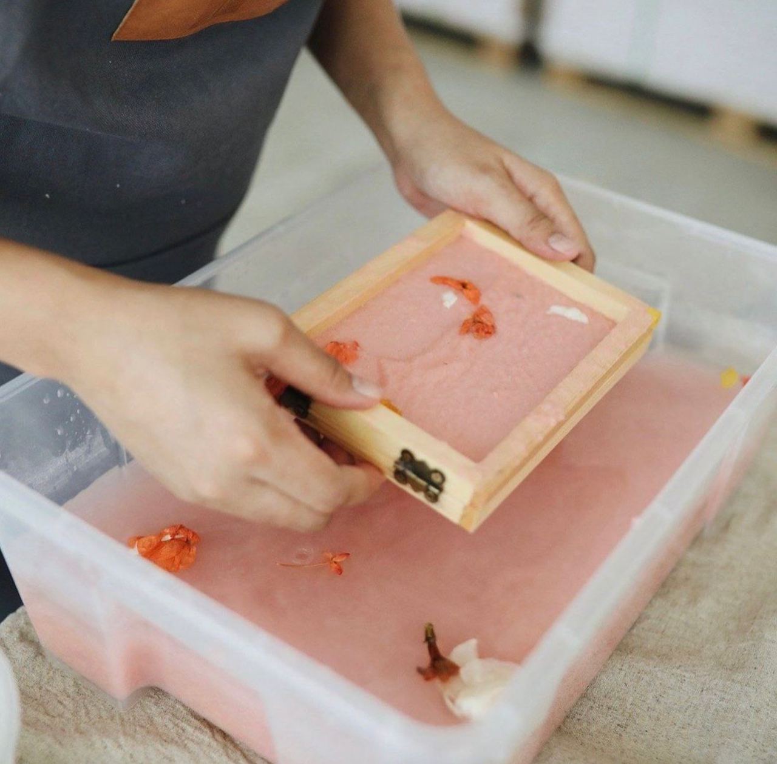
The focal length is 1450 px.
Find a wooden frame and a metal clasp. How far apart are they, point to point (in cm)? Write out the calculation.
Wooden frame: pixel (532, 431), depth: about 67.2 cm
Metal clasp: pixel (419, 476), depth: about 65.0 cm
Offset across the image: about 5.6 cm
Depth offset = 67.2 - 65.0 = 2.2 cm
Distance = sqrt(offset across the image^2 + depth offset^2) = sqrt(5.6^2 + 2.2^2) = 6.0 cm
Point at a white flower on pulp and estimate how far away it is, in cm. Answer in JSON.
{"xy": [475, 681], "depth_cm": 65.3}
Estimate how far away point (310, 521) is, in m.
0.64
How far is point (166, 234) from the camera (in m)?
0.85
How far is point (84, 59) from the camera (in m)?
0.71
